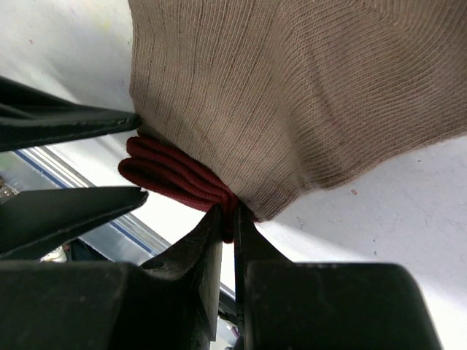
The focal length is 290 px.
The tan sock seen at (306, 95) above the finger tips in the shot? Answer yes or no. Yes
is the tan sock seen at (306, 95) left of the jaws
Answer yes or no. No
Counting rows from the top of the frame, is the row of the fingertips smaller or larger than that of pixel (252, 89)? Larger
